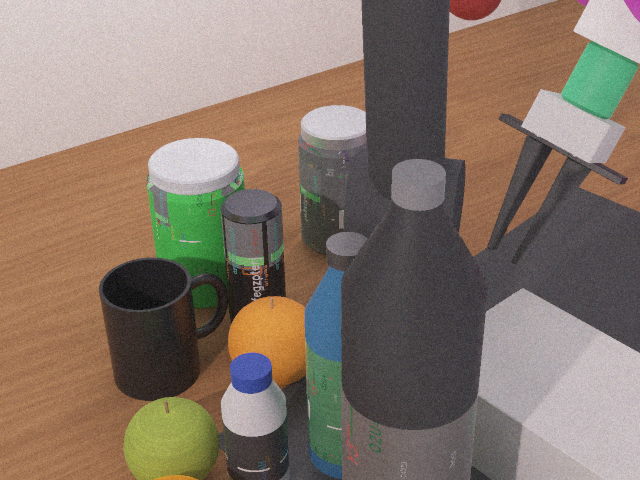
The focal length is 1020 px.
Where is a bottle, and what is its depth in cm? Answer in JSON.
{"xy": [411, 339], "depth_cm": 58.4}
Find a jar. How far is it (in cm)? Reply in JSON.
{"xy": [327, 169], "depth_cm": 98.3}
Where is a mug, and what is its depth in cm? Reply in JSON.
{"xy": [158, 334], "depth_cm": 83.6}
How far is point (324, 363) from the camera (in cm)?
73.6
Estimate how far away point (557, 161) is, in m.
1.199
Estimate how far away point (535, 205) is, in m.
1.120
